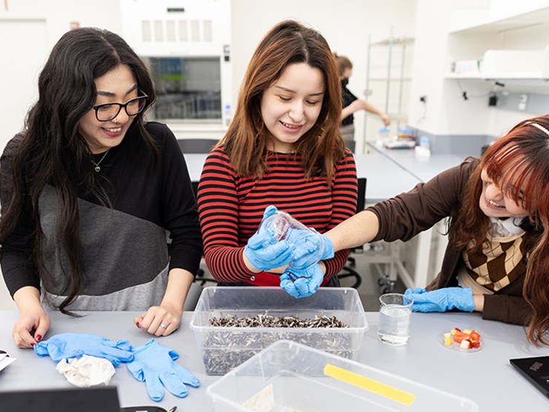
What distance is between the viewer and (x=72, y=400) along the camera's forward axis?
44 cm

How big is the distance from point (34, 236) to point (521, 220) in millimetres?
1252

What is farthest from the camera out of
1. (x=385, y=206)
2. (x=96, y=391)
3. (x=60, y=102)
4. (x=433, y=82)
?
(x=433, y=82)

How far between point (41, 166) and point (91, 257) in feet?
0.89

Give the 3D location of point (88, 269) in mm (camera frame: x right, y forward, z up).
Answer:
(-512, 1181, -175)

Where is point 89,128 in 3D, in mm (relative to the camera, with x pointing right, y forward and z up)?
(-461, 1068, 194)

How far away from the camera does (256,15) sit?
4.70m

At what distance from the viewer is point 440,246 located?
226cm

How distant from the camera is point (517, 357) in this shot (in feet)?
2.82

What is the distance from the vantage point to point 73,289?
1106mm

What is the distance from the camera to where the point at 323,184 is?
1.15 meters

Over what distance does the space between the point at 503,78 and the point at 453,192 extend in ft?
4.81

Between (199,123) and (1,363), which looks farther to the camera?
(199,123)

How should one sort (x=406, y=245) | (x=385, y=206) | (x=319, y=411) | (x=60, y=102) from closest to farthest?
1. (x=319, y=411)
2. (x=60, y=102)
3. (x=385, y=206)
4. (x=406, y=245)

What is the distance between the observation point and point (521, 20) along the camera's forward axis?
2.24m

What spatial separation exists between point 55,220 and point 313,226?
0.67 m

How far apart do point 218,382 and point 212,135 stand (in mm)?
4242

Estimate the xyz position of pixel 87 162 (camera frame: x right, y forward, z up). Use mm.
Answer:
(-491, 1123, 115)

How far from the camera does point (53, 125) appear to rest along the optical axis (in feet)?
3.35

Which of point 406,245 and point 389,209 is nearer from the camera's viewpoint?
point 389,209

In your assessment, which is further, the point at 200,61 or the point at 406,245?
the point at 200,61

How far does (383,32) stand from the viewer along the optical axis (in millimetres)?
4778

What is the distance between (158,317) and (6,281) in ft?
1.41
